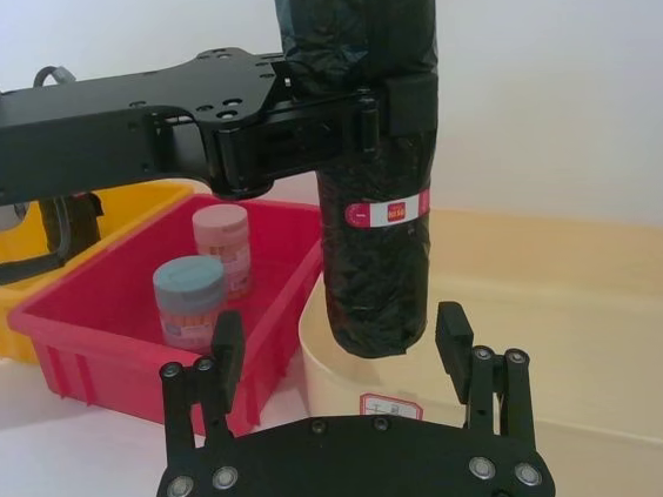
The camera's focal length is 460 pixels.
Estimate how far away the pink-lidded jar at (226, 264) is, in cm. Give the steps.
True size ≈ 8.7 cm
Opposite edges: (218, 205), (231, 298)
Size in the image = √((231 - 218)² + (298 - 205)²) = 94 px
Distance = focal length × true size / size in the image = 460 × 8.7 / 94 = 42.6 cm
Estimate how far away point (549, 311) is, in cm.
40.8
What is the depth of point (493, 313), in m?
0.411
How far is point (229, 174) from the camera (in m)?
0.131
